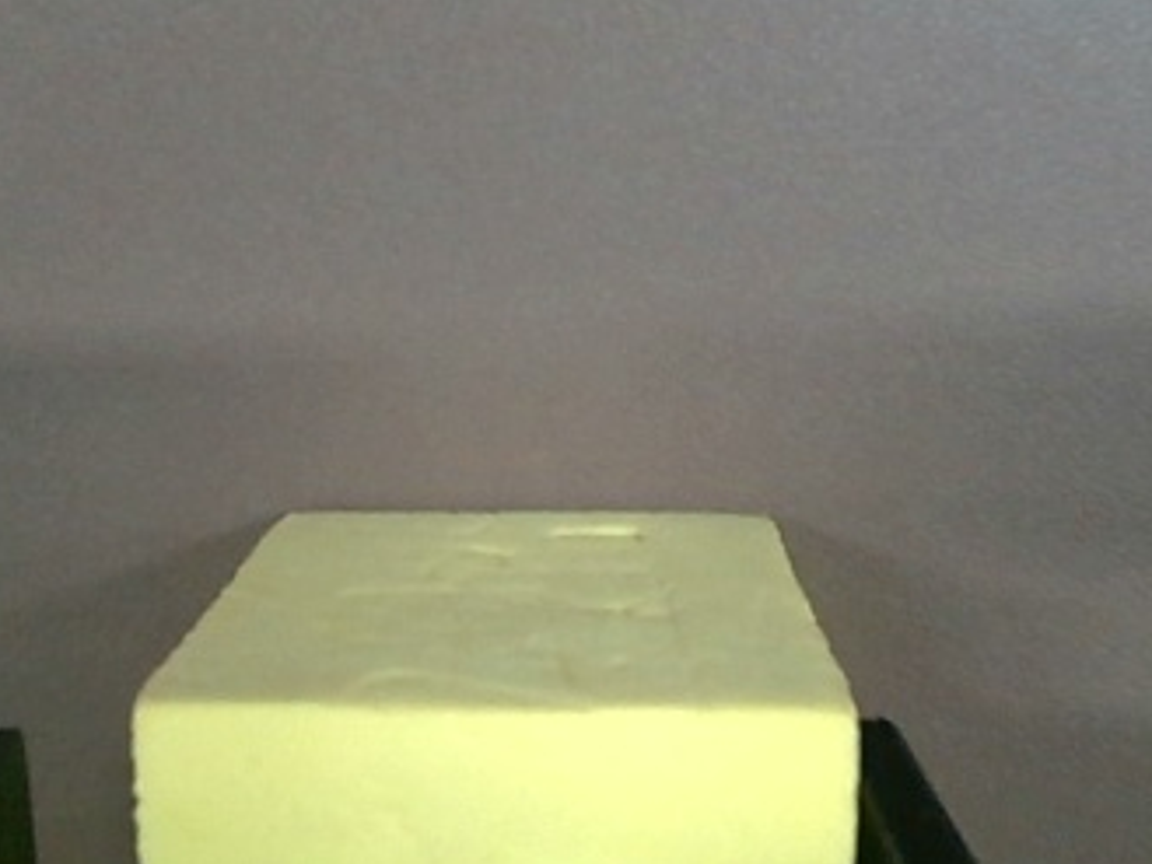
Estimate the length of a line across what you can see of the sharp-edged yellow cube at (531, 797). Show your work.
True size: about 6.2 cm
Endpoints: (138, 797), (856, 797)
Apparent size = 856 - 138 = 718 px
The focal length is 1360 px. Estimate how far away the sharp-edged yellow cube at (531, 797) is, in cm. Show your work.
Depth = focal length * true size / apparent size = 1360 * 6.2 / 718 = 11.7 cm
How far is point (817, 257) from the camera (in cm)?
17.1
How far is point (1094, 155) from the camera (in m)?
0.17
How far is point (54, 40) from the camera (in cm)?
17.3
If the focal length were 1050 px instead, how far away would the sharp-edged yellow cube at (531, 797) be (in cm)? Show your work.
Depth = focal length * true size / apparent size = 1050 * 6.2 / 718 = 9.1 cm
